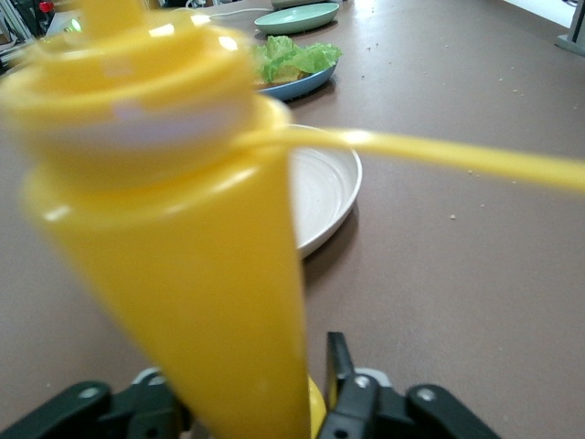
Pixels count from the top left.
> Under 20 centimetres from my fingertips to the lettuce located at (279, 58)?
no
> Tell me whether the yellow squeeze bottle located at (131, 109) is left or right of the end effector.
Hmm, left.
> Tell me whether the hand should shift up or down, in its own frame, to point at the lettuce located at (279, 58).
Shift up.
